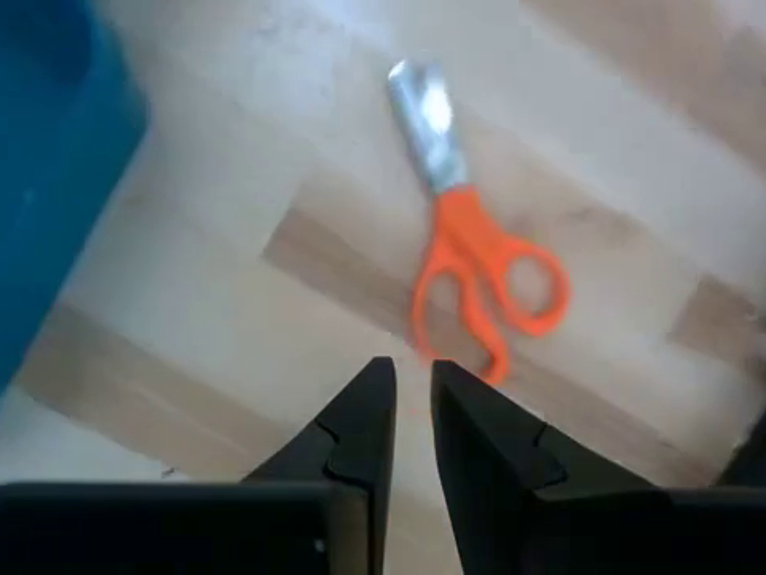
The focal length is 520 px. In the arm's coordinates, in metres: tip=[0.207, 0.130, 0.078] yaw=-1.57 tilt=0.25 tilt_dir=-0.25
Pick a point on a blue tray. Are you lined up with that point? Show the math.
Blue tray: at (2, 109)
Going straight down, the gripper lands at: (377, 310)
Gap right in the image: about -0.133 m
Gap up in the image: about 0.072 m
Image right, in the arm's axes = (cos(yaw), sin(yaw)) = (cos(-1.57), sin(-1.57)) = (0.001, -1.000)
Image up, in the arm's axes = (-sin(yaw), cos(yaw)) = (1.000, 0.001)
Move = gap right * image right + gap up * image up = -0.133 * (0.001, -1.000) + 0.072 * (1.000, 0.001) = (0.072, 0.133) m
New position = tip + move = (0.207, 0.130) + (0.072, 0.133) = (0.279, 0.263) m
Distance to move = sqrt(0.072^2 + 0.133^2) = 0.151 m
Lined up (within 0.02 m)? 0.151 >= 0.02, so no
